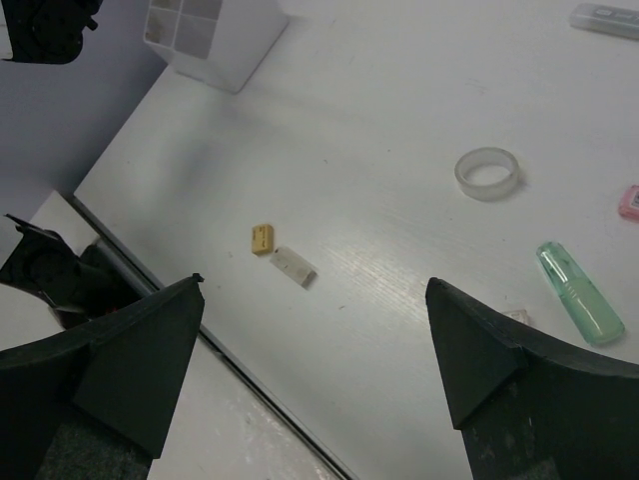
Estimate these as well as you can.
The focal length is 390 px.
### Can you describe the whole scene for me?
Small objects lie spread out on a white table, including a translucent ring, a green pen-like item and a couple of little blocks. A white container with compartments sits near the top left, and dark gripper fingers reach in from the bottom corners. More black equipment shows along the left side.

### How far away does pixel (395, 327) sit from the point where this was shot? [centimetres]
about 35.7 cm

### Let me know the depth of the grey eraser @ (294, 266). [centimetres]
about 41.8 cm

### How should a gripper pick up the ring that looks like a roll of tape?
Close the fingers gently on opposite sides of its outer rim, then lift straight up.

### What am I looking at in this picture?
It's a view past two dark gripper fingers onto a white tabletop with a few small items scattered across it.

